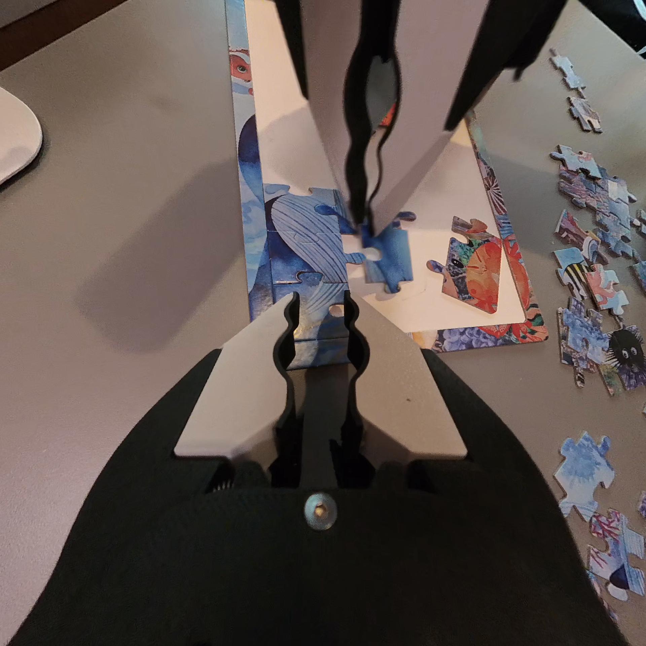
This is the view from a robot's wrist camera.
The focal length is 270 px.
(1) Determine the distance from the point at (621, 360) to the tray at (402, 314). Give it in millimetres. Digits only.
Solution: 203
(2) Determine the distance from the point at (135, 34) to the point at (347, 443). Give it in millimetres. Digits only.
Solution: 281
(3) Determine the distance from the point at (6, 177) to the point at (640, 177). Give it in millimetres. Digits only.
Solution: 556
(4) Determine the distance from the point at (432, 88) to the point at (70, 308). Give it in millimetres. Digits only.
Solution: 172
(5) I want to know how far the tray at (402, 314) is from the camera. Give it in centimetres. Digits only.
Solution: 17.6
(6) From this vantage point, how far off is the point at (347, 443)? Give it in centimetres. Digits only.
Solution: 14.5
